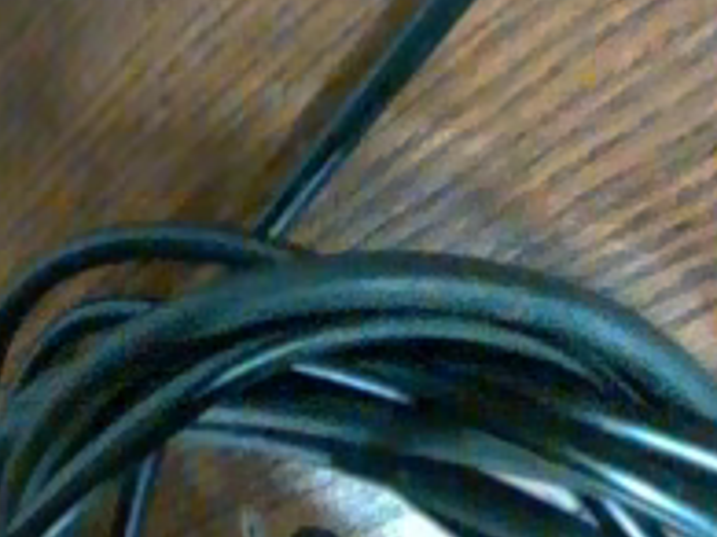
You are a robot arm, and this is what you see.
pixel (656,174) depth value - 10.1 cm
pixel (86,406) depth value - 11.0 cm
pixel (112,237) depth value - 12.2 cm
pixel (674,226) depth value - 10.3 cm
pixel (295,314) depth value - 10.3 cm
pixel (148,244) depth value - 12.0 cm
